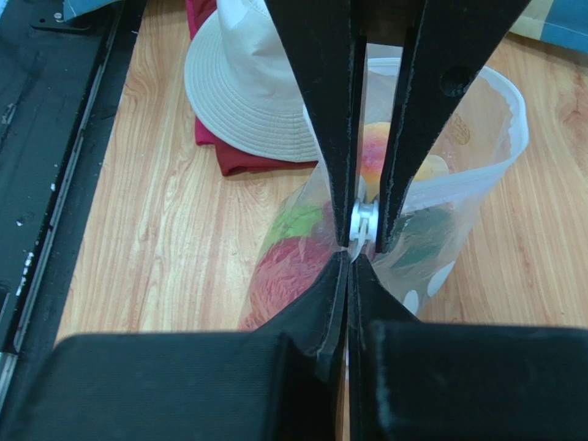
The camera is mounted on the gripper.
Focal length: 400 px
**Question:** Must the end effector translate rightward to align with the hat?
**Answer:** no

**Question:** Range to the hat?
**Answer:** 368 millimeters

